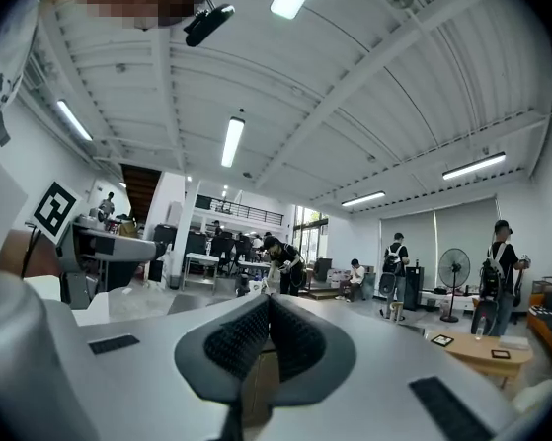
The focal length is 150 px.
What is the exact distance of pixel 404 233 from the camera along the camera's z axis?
12.626ft

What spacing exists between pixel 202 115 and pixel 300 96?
5.158 feet

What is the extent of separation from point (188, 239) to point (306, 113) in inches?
152.23

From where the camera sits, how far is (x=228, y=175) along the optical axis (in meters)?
4.034

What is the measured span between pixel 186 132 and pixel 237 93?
1.462 m

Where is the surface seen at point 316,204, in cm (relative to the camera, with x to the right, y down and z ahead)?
(135.2, -52.5, 488.9)

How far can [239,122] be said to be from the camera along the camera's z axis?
1741mm

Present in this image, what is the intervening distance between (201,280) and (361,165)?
176.14 inches

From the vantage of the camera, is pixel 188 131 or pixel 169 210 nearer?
pixel 188 131

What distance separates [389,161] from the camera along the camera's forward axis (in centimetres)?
242.6

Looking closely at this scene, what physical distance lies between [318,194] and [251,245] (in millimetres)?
2582

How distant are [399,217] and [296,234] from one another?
4.082 meters

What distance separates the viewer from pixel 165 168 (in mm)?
3294

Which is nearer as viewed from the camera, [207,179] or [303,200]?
[207,179]

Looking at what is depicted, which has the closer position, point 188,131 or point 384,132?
point 384,132

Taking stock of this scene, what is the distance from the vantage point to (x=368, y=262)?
4709mm

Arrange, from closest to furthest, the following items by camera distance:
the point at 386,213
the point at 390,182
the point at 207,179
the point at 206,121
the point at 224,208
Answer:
the point at 206,121
the point at 390,182
the point at 207,179
the point at 386,213
the point at 224,208

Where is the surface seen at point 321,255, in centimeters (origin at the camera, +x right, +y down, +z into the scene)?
(186.1, 141.0, 591.4)

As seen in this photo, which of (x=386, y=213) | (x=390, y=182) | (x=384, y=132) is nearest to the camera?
(x=384, y=132)

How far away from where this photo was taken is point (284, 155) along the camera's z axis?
2586mm

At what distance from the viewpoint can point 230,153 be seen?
95.69 inches

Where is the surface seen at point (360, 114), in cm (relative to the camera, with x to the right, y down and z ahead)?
(119.0, -145.5, 167.0)

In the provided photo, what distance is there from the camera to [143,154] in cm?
303.3
